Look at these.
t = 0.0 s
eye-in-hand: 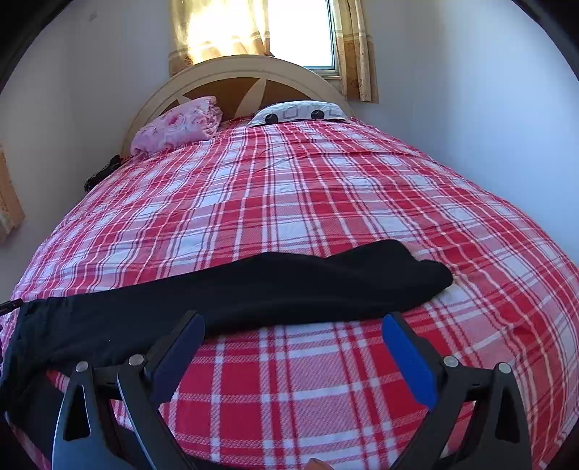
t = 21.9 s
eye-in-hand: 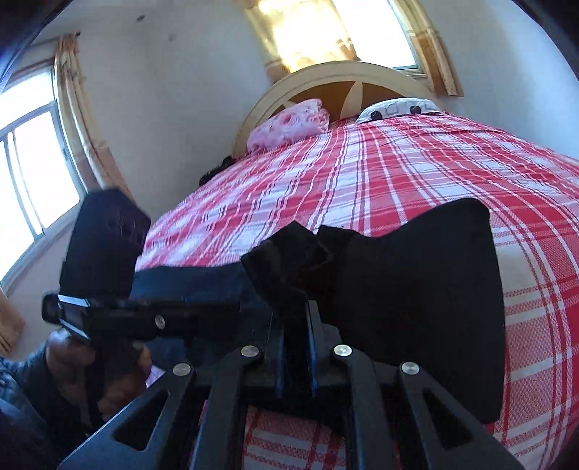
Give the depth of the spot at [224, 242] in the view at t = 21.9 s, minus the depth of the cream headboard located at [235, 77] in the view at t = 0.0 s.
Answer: -80.2cm
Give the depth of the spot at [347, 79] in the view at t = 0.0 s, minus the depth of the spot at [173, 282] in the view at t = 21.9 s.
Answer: 98.2cm
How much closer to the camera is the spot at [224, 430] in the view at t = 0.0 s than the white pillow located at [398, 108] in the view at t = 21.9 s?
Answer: 96.6cm
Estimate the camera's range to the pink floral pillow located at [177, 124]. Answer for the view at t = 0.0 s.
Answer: 94.9cm
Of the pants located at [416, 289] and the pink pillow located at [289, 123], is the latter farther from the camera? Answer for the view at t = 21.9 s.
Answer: yes
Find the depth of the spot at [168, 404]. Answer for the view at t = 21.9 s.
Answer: 4.7cm
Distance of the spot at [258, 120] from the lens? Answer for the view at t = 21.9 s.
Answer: 169.1cm
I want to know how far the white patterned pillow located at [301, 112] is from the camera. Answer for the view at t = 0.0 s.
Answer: 112.5cm
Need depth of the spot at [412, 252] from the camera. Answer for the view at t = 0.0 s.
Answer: 27.7cm
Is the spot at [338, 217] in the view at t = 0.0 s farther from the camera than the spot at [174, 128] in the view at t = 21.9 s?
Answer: no
